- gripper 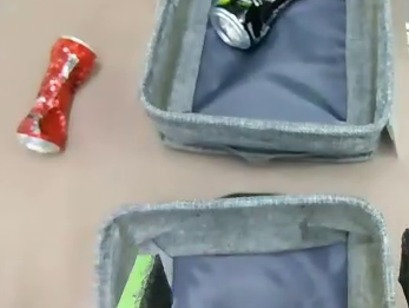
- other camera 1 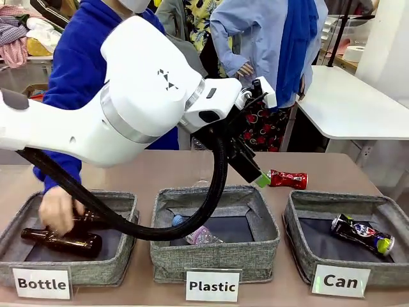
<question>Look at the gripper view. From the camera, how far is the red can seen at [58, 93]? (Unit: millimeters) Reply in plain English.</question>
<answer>Close to 440 mm.</answer>
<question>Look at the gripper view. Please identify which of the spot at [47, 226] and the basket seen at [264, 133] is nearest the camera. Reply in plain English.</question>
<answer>Pretty sure it's the basket seen at [264, 133].</answer>
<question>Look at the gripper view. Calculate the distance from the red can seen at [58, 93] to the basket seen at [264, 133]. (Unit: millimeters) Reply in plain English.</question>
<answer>They're about 229 mm apart.</answer>
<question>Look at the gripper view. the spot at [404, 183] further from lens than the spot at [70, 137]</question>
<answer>No</answer>
